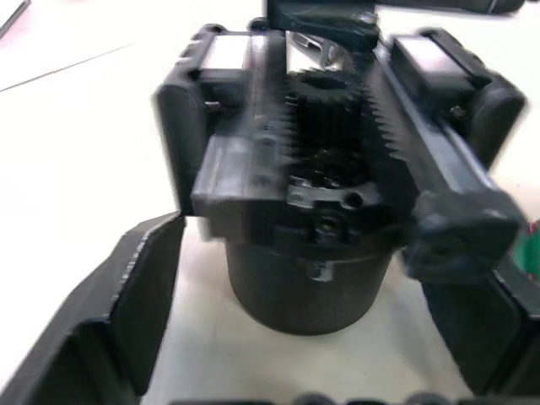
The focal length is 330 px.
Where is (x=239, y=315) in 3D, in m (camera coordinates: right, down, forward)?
(-0.008, 0.034, 0.097)

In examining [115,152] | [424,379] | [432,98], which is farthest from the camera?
[115,152]

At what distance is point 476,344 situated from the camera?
6.9 cm

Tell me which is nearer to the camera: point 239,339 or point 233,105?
point 233,105

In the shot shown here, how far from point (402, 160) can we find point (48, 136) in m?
0.17

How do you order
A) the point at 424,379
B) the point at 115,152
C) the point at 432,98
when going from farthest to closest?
the point at 115,152 > the point at 424,379 > the point at 432,98

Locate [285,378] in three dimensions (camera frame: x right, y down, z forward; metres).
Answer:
(0.005, 0.046, 0.084)

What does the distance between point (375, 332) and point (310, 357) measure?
20 millimetres

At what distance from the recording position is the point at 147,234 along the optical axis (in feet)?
0.25

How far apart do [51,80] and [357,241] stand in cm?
24.1

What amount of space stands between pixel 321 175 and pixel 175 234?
0.04m

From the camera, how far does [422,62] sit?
0.07 metres

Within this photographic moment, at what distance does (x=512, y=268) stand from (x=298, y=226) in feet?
0.15

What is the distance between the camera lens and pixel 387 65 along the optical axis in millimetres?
71

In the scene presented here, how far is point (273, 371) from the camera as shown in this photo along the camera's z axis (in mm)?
85

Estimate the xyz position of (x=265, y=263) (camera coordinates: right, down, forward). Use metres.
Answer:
(-0.001, 0.015, 0.076)

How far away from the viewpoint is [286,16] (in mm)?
79

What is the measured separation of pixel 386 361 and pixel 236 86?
78 millimetres

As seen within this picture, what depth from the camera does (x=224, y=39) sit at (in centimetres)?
7.5

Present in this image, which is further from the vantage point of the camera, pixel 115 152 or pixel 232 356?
pixel 115 152

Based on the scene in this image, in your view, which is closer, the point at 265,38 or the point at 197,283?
the point at 265,38

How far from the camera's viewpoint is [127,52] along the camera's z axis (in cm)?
25.9

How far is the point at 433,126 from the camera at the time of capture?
0.195 ft
